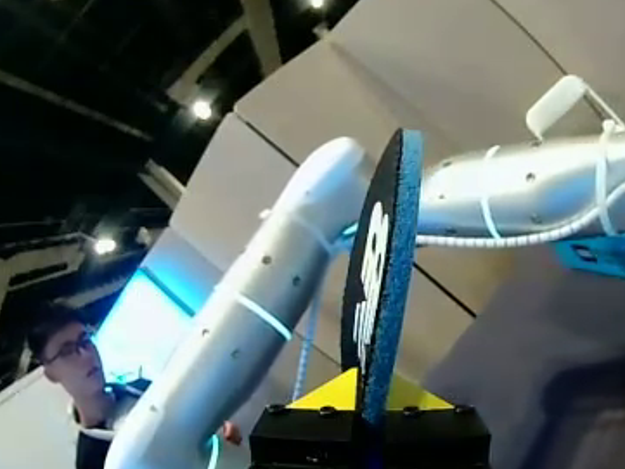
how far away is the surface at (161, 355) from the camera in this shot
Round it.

From the lens, the surface at (161, 355) is about 1.8 m away.

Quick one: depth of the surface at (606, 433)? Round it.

The estimated depth of the surface at (606, 433) from the camera is 0.3 m.

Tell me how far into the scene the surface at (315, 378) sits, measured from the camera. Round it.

The surface at (315, 378) appears at a camera distance of 2.0 m.

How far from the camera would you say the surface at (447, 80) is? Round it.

The range from the camera to the surface at (447, 80) is 1.8 m.

